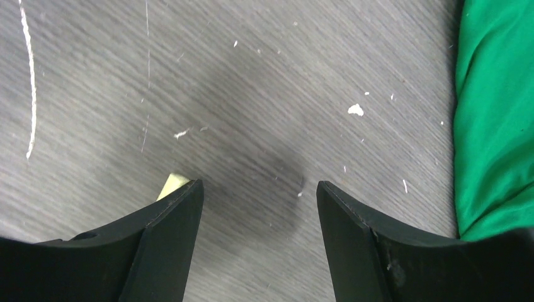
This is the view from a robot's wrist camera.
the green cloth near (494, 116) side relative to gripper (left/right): right
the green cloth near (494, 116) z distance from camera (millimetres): 178
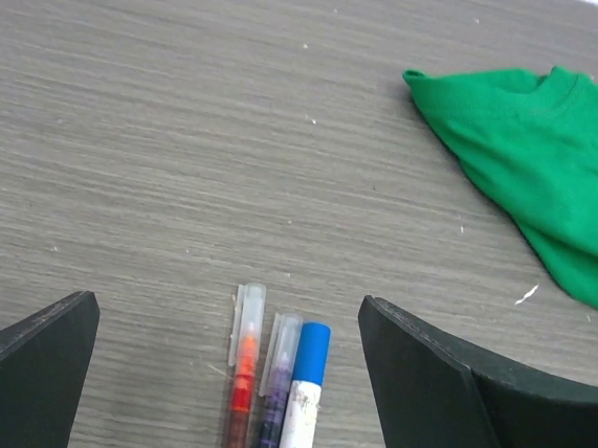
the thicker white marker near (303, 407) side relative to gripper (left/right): right
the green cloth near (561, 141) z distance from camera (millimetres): 316
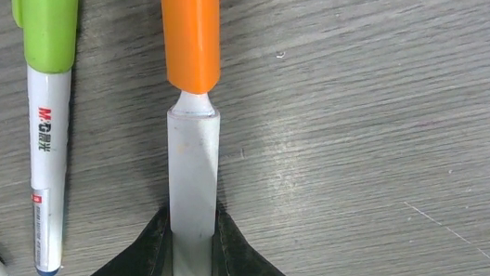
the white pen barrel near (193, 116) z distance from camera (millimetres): 94
